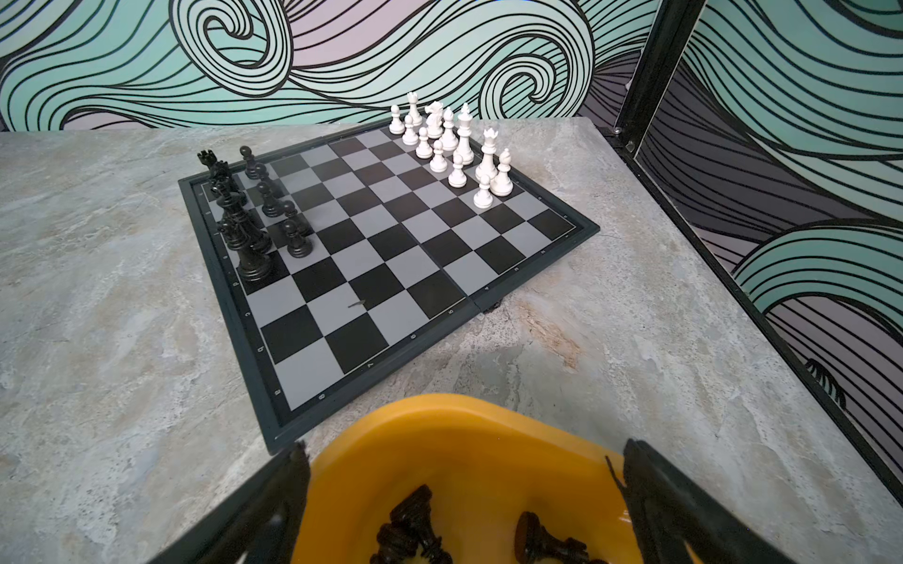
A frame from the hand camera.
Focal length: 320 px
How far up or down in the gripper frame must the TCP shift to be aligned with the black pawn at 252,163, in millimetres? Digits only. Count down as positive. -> -44
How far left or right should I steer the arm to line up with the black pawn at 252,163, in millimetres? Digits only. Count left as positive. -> +194
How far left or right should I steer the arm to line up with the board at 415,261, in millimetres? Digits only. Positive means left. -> +33
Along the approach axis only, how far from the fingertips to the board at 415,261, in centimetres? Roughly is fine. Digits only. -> 15
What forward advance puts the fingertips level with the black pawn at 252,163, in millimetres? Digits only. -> 248
